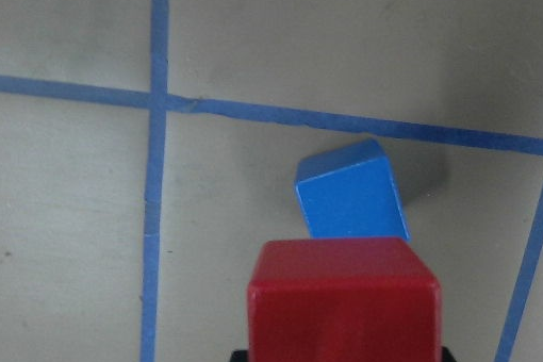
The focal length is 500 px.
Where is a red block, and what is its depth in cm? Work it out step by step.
Position in the image: (346, 350)
Opposite edges: (250, 344), (440, 344)
Span in the image = 440 - 250 = 190 px
Real span: about 4.9 cm
Distance = focal length * real span / span in the image = 500 * 4.9 / 190 = 12.9 cm
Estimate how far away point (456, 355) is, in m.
0.33
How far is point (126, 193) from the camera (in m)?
0.30
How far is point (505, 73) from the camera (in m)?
0.28
